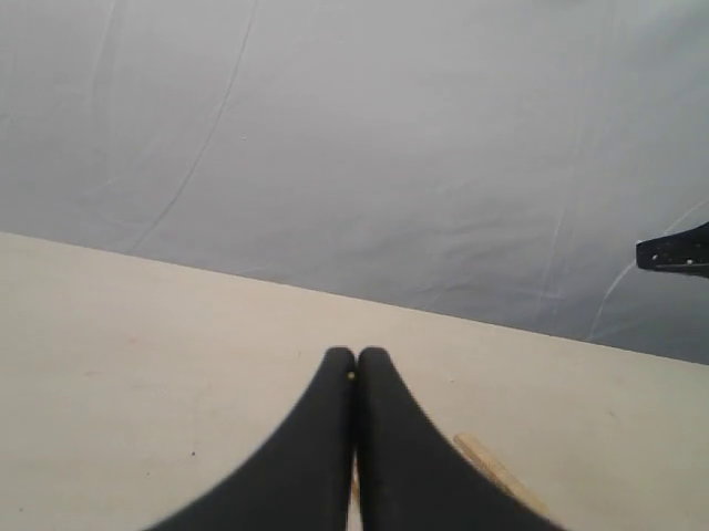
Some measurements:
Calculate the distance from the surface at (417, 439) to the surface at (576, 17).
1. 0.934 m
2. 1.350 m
1.
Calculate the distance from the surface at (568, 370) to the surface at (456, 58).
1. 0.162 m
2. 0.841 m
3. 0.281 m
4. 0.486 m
4.
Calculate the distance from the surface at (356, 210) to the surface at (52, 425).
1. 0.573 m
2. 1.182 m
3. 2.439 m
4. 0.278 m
1.
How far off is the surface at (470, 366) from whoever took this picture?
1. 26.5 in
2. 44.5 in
1.
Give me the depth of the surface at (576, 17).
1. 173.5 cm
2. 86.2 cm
2.
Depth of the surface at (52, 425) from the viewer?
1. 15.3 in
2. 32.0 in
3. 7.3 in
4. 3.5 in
1.
